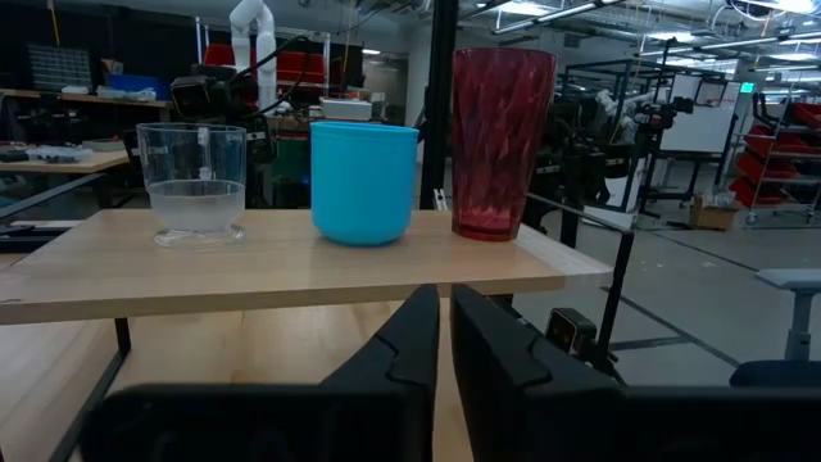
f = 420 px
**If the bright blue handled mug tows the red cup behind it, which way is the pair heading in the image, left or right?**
left

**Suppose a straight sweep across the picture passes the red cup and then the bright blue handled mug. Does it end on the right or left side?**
left

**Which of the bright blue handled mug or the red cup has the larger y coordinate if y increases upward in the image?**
the red cup

